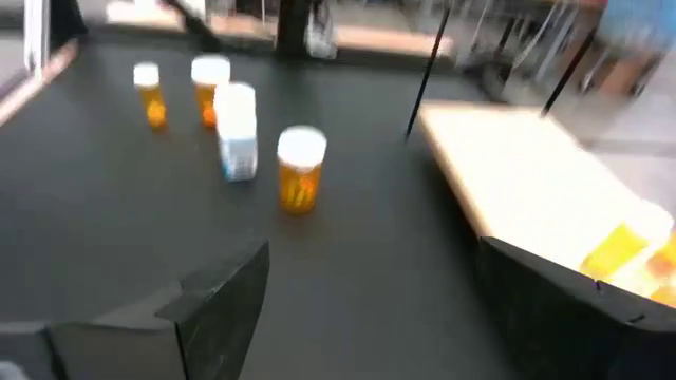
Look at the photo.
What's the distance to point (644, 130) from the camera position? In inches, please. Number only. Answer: 100.2
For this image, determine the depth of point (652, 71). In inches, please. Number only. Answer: 115.9
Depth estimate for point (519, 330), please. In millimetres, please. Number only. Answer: 85
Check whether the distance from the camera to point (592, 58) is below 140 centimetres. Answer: no
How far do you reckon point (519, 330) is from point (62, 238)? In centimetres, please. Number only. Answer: 35.0
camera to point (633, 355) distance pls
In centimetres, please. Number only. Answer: 5.6
